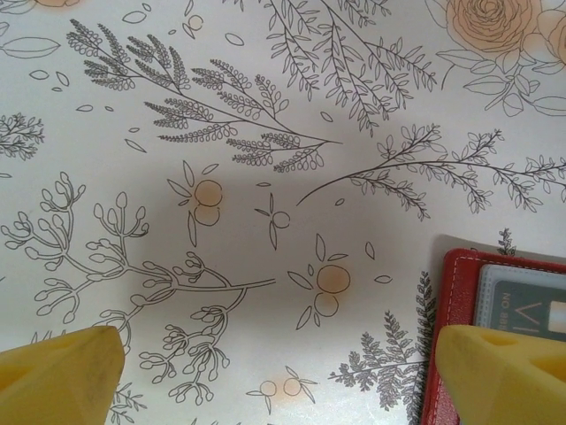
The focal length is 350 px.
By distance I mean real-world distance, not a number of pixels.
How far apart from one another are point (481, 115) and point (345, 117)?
0.056m

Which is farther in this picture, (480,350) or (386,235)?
(386,235)

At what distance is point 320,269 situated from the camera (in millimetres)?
133

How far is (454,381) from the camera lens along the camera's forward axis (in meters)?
0.090

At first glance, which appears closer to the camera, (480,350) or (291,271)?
(480,350)

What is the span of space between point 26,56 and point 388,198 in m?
0.150

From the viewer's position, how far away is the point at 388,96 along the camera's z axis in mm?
137

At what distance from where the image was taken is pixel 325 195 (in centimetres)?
13.4

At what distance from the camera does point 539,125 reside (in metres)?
0.140

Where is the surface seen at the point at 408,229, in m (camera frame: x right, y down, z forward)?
(0.048, 0.007, 0.135)

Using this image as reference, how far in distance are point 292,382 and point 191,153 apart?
0.095 m

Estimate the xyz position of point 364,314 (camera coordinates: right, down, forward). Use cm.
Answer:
(3.0, 3.9, 13.3)

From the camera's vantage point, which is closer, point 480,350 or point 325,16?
point 480,350

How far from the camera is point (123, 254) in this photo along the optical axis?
129 mm

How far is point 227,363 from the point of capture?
5.08 inches

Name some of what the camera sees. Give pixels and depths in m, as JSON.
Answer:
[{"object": "sleeved card", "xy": [522, 305], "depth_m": 0.126}]

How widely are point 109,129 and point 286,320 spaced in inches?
3.92

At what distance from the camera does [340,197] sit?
0.134 metres
